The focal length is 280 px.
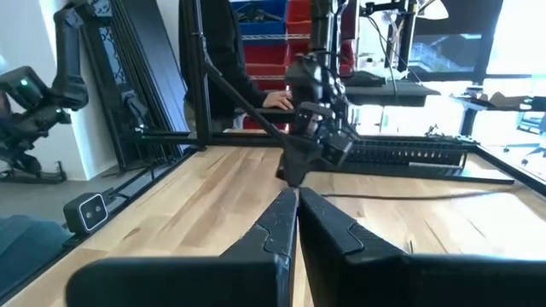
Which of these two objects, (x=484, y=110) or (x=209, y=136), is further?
(x=484, y=110)

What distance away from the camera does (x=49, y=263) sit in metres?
0.345

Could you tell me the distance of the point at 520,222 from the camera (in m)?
0.409

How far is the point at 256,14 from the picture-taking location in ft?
7.890

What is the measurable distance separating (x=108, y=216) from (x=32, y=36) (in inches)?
98.04

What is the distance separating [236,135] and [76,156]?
2.242 meters

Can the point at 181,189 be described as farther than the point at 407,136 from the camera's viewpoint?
No

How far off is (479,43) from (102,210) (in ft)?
11.977

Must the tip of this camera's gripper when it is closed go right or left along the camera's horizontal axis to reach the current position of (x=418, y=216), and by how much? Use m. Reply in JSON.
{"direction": "right", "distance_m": 0.216}

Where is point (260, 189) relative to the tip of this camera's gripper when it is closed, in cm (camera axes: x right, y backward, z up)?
(-3.6, -42.2, -4.9)

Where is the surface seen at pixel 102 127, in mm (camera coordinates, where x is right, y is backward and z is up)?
(-1611, -2584, 256)

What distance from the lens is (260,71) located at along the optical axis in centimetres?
252.7

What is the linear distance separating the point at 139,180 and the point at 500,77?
11.744ft

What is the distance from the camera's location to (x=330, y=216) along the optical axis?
7.8 centimetres

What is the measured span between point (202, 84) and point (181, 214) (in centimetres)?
42.6

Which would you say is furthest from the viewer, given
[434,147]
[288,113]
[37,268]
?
[288,113]

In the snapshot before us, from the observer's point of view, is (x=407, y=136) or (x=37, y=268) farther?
(x=407, y=136)

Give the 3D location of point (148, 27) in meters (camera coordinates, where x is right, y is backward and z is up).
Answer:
(-1.202, -2.638, 1.222)

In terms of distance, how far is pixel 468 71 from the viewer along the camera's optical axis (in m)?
2.915

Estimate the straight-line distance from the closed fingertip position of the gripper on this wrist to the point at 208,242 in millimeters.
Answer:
310

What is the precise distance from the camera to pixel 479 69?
2928 mm

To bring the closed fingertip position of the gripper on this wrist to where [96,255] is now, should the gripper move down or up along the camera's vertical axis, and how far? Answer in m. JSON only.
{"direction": "down", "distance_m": 0.114}

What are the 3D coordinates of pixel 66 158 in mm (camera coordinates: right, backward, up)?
(-1817, -2394, -31)

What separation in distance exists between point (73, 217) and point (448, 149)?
0.726 metres

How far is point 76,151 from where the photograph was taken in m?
2.364

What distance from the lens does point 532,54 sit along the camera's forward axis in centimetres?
273.5

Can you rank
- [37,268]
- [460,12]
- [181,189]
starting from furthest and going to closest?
[460,12], [181,189], [37,268]
